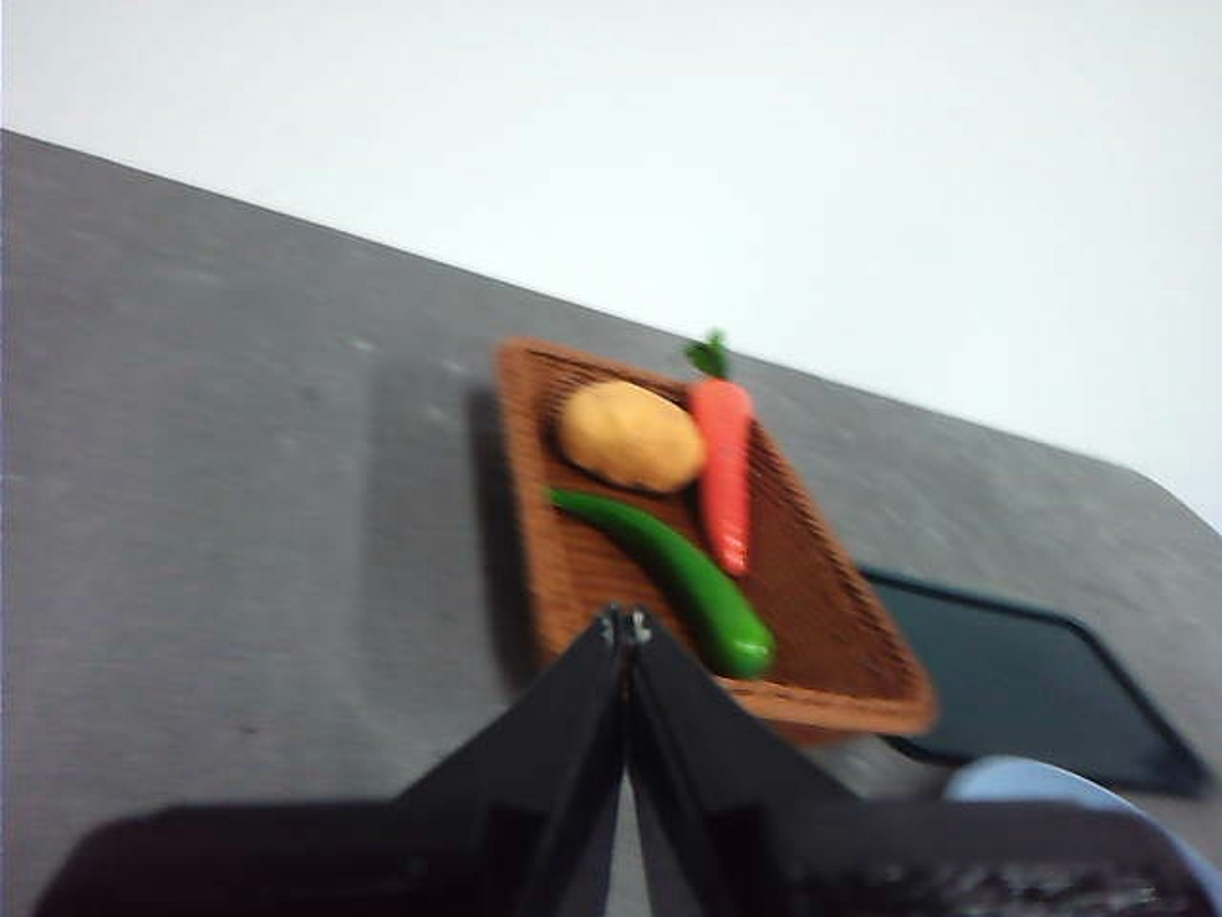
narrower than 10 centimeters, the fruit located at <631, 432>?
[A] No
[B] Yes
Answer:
[B] Yes
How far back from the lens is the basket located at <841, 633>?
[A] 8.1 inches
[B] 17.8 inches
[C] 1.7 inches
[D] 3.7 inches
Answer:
[B] 17.8 inches
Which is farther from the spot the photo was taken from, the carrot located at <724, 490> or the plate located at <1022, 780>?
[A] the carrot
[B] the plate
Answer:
[A] the carrot
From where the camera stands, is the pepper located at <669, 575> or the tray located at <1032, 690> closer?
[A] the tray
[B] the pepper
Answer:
[B] the pepper
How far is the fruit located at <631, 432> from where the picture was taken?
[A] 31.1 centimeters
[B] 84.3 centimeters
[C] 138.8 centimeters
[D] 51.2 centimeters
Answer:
[D] 51.2 centimeters
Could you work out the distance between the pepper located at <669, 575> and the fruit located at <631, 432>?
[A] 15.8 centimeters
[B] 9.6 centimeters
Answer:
[B] 9.6 centimeters
